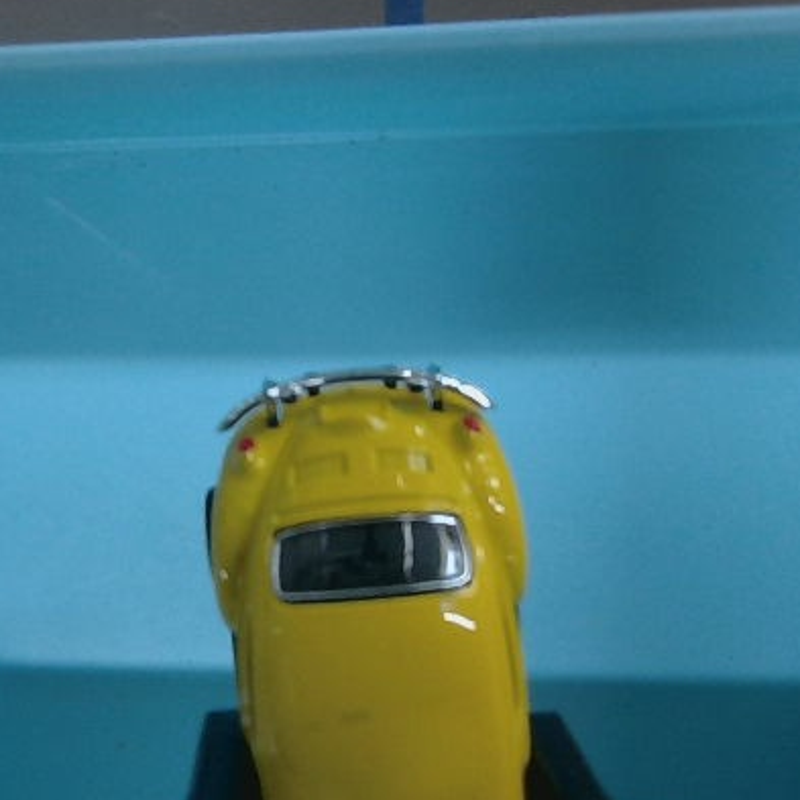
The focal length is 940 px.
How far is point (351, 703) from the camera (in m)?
0.128
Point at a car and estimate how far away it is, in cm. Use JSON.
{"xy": [365, 538], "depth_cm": 12.9}
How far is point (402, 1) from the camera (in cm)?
24.6
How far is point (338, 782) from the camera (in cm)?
12.9
